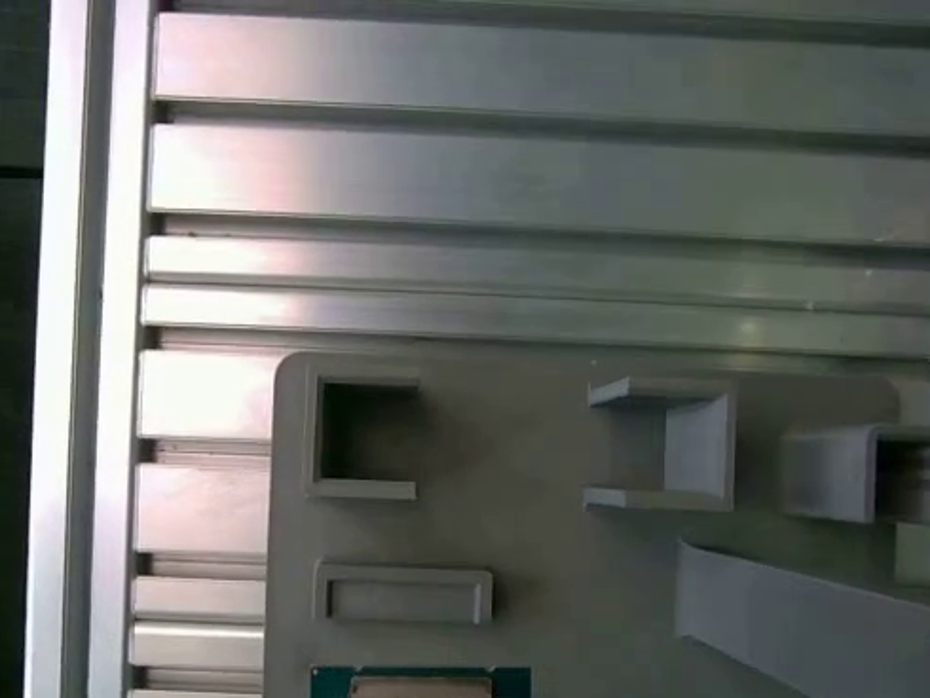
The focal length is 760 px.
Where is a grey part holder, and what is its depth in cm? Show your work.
Location: (874, 471)
Opposite edges: (871, 522), (874, 424)
Size in the image = √((874 − 871)² + (522 − 424)²) = 98 px
Real size ≈ 2.9 cm
Depth = focal length × real size / size in the image = 760 × 2.9 / 98 = 22.5 cm
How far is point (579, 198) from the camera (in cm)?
26.6
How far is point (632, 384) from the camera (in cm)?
22.1
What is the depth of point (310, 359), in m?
0.260
